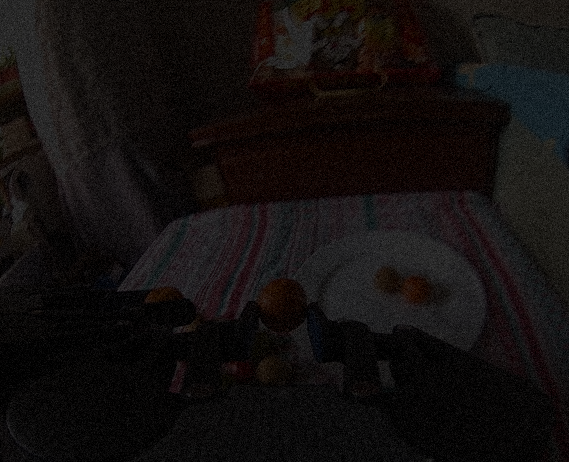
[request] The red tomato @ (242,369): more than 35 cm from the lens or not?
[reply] no
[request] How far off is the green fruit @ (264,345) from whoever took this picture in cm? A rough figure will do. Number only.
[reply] 24
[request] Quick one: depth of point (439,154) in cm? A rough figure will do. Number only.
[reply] 36
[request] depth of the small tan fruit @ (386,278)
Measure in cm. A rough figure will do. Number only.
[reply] 26
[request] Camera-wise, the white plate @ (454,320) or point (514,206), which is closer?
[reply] white plate @ (454,320)
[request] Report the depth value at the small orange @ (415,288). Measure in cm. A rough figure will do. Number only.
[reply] 24
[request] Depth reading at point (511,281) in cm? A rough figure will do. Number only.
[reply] 23
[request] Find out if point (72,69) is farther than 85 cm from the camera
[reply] no
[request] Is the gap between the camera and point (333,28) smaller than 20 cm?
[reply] no
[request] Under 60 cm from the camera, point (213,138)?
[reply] yes
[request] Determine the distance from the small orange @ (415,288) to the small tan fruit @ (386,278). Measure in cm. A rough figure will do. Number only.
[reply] 3
